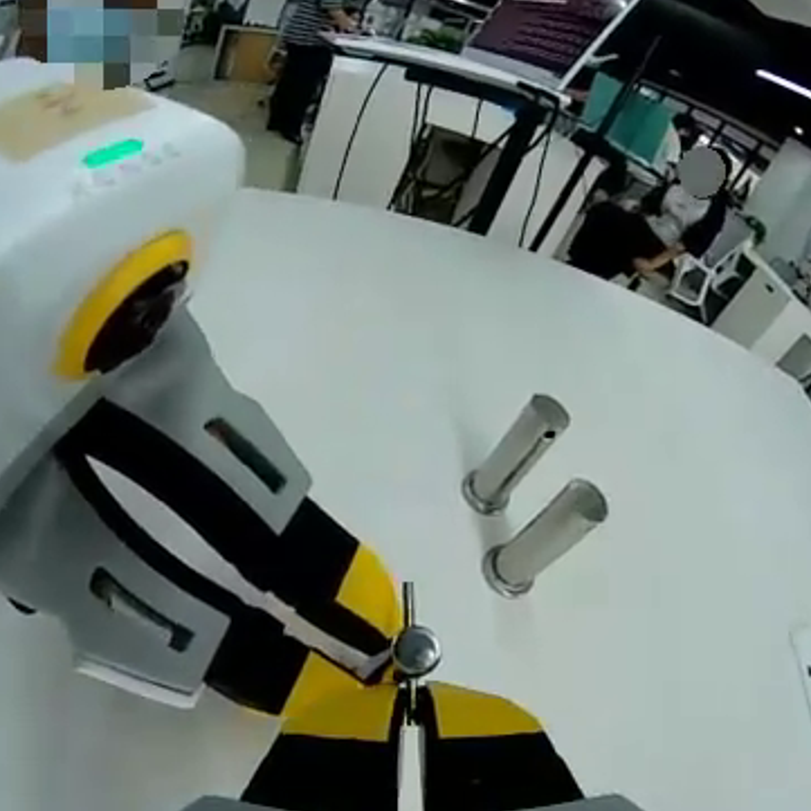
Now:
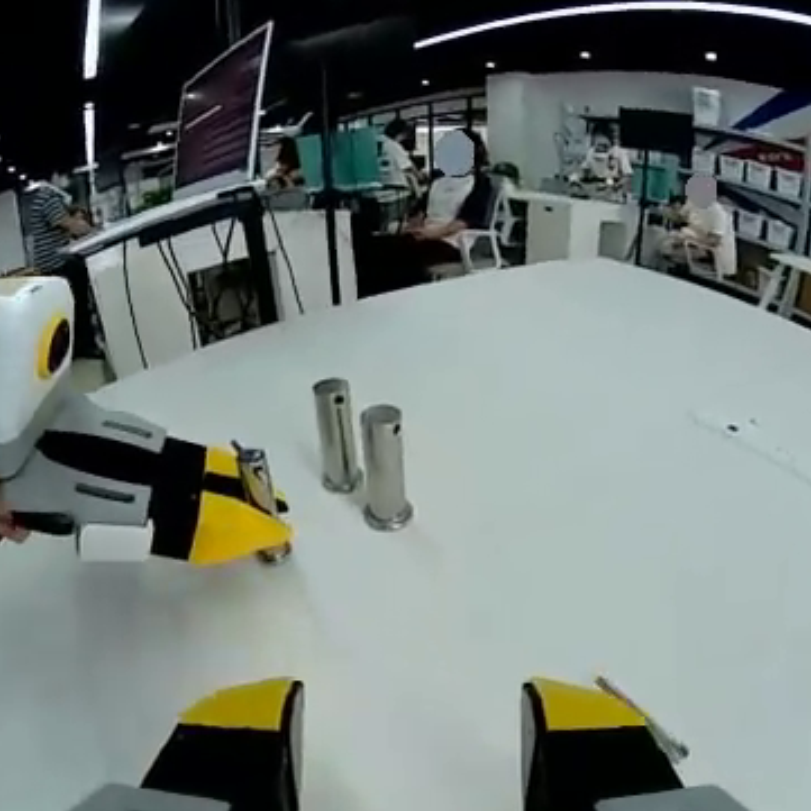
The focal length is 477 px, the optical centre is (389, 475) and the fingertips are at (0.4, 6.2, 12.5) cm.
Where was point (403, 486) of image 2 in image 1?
[546, 565]
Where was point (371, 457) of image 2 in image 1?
[549, 529]
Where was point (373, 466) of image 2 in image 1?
[542, 535]
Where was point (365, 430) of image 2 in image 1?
[565, 505]
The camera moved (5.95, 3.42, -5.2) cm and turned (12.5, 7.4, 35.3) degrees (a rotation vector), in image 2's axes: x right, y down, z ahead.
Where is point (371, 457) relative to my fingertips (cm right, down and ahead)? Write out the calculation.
In image 1: (549, 529)
Lens distortion: small
Corrected for the turn = (549, 529) rotated by (-12.5, -7.4, -35.3) degrees = (522, 543)
Shift in x = 522 − 371 = 151 px
Pixels from centre = 522 − 389 = 133 px
Depth = (focal length × move right − pixels from centre × move ahead) ÷ shift = (477 × 5.95 − 133 × (-5.2)) ÷ 151 = (2838.15 − (-691.6)) ÷ 151 = 3529.75 ÷ 151 = 23.4 cm
Right of the camera = (x − centre x) × depth ÷ focal length = (371 − 389) × 23.4 ÷ 477 = -0.9 cm
Down from the camera = (y − centre y) × depth ÷ focal length = (457 − 475) × 23.4 ÷ 477 = -0.9 cm
Offset = (right, down, depth) − fingertips = (-0.9, -0.9, 23.4) − (0.4, 6.2, 12.5) = (-1.3, -7.1, 10.9) cm
Is that point where the fingertips would close? no
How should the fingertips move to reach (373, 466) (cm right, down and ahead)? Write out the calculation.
In image 1: (542, 535)
Lens distortion: small
Corrected for the turn = (542, 535) rotated by (-12.5, -7.4, -35.3) degrees = (521, 552)
Shift in x = 521 − 373 = 148 px
Pixels from centre = 521 − 389 = 132 px
Depth = (focal length × move right − pixels from centre × move ahead) ÷ shift = (477 × 5.95 − 132 × (-5.2)) ÷ 148 = (2838.15 − (-686.4)) ÷ 148 = 3524.55 ÷ 148 = 23.8 cm
Right of the camera = (x − centre x) × depth ÷ focal length = (373 − 389) × 23.8 ÷ 477 = -0.8 cm
Down from the camera = (y − centre y) × depth ÷ focal length = (466 − 475) × 23.8 ÷ 477 = -0.4 cm
Offset = (right, down, depth) − fingertips = (-0.8, -0.4, 23.8) − (0.4, 6.2, 12.5) = (-1.2, -6.6, 11.3) cm
Is that point where the fingertips would close? no
